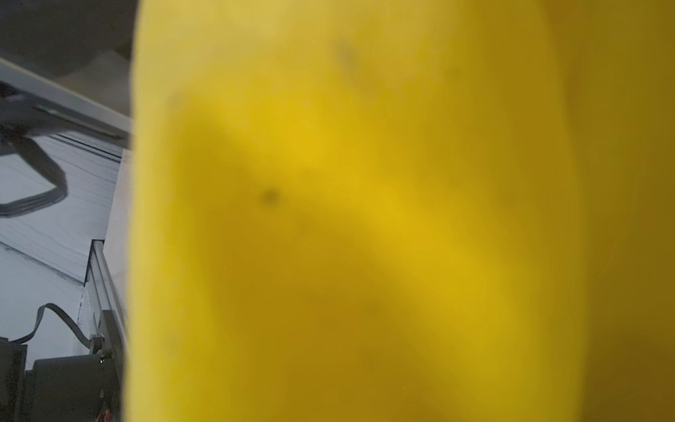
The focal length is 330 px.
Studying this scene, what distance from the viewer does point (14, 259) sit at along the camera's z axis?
0.53 meters

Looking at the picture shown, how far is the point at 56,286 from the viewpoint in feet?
1.85

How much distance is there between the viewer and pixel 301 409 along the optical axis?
6.1 cm

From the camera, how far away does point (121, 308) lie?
1.264 feet

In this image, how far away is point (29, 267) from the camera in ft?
1.79

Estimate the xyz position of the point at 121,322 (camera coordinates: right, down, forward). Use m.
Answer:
(-0.238, 0.116, 0.374)

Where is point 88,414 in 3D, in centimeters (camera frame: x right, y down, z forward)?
(-23.4, 17.9, 31.6)

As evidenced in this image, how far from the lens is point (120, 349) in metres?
0.35

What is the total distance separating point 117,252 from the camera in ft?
1.45

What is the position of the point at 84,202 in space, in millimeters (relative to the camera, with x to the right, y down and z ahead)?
(-399, -11, 542)

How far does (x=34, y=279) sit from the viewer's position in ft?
1.80

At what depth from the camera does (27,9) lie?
7.6 centimetres

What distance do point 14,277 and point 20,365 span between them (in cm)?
33.1
